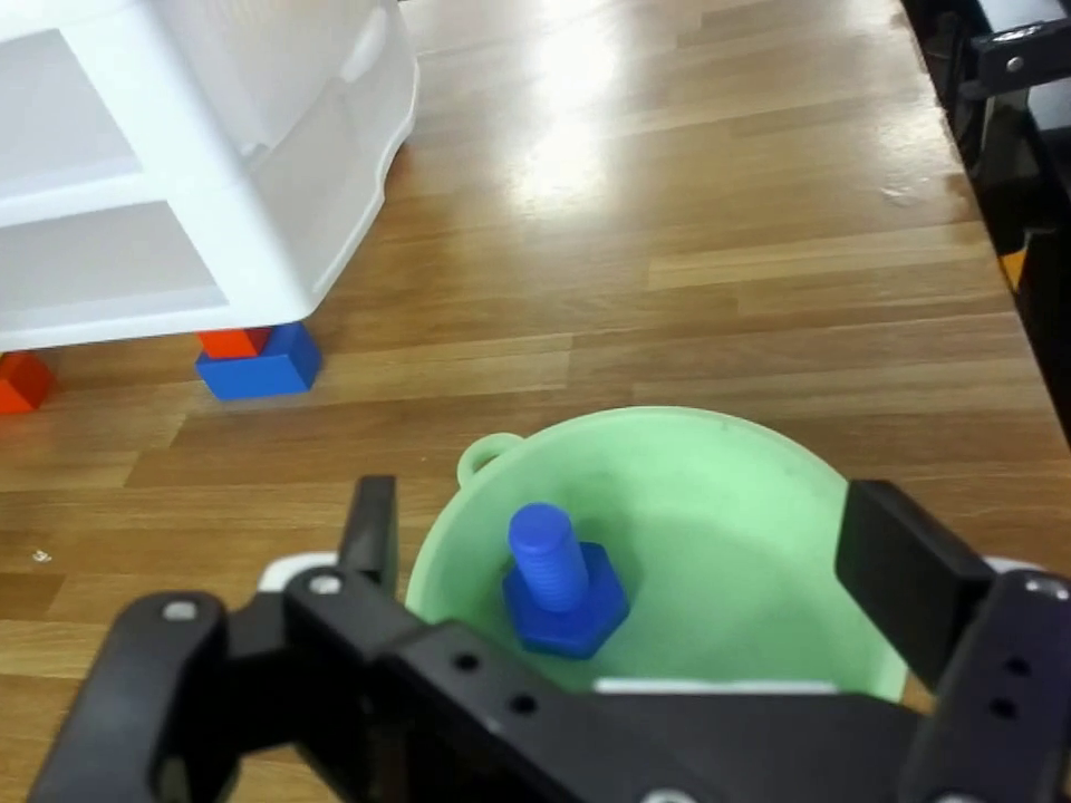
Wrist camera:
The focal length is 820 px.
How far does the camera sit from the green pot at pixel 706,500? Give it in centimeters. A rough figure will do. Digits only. 32
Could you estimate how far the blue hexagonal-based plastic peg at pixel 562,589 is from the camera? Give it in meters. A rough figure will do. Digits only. 0.30
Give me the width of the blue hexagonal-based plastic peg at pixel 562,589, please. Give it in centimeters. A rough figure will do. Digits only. 4
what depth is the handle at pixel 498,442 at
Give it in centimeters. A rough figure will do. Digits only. 35
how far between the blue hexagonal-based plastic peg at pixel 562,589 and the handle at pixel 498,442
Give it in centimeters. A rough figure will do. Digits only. 7
